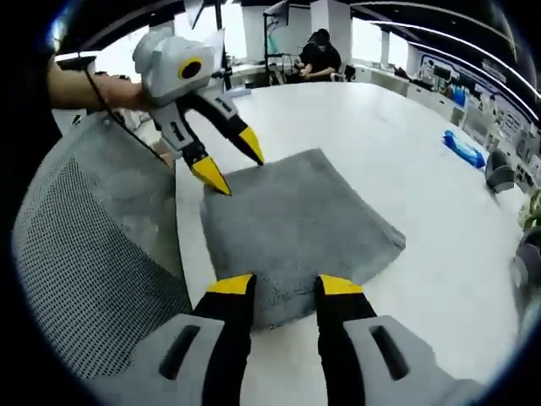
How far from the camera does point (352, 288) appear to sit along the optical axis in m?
0.088

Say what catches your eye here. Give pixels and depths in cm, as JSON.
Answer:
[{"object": "person", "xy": [317, 55], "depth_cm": 169.6}, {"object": "towel", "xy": [296, 222], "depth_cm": 16.2}]

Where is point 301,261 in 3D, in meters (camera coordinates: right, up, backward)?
(0.016, -0.052, -0.136)

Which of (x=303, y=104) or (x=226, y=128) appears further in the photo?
(x=303, y=104)

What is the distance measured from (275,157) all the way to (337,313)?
0.263 metres

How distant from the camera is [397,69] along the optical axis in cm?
229.0

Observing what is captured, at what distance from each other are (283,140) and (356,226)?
23.7 centimetres

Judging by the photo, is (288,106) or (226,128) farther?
(288,106)

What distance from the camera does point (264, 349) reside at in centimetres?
11.1

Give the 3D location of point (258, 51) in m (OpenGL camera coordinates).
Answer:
(-0.572, 3.685, -3.393)

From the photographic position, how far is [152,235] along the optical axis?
0.168 meters

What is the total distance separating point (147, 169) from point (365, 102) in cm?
70.2

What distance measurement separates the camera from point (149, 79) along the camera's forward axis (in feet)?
0.342

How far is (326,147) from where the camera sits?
12.48 inches

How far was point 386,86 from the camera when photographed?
2.341m

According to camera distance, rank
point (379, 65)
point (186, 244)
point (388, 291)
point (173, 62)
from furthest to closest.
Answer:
point (379, 65) > point (186, 244) > point (388, 291) > point (173, 62)

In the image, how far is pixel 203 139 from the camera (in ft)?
1.232

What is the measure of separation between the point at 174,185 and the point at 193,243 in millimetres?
136
